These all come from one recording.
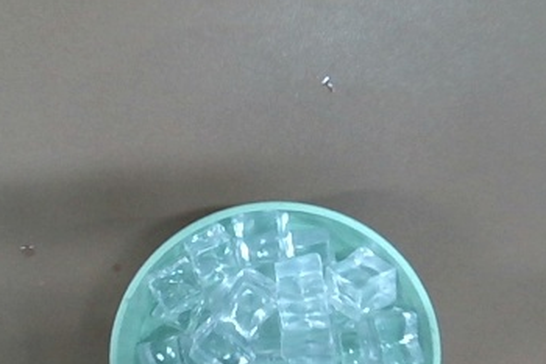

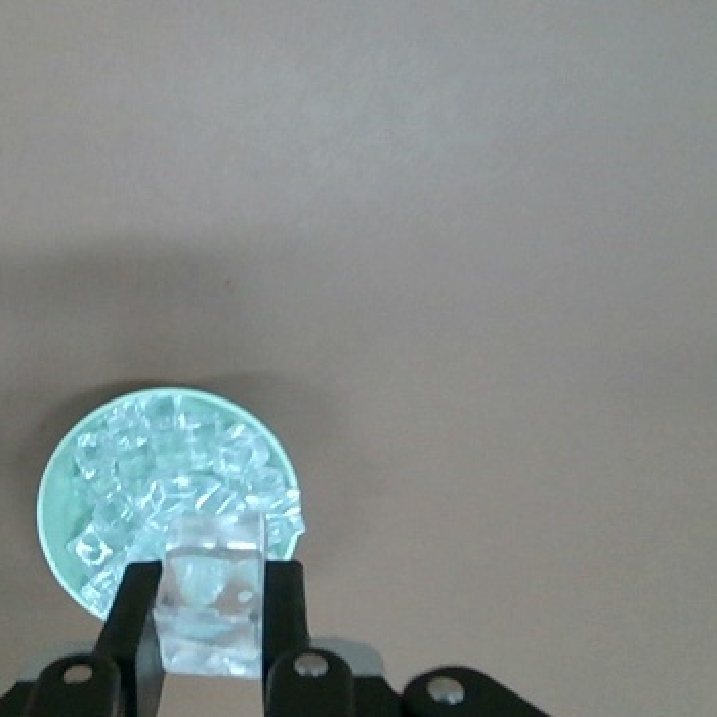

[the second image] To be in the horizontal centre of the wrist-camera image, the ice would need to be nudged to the right.
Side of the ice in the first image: right.
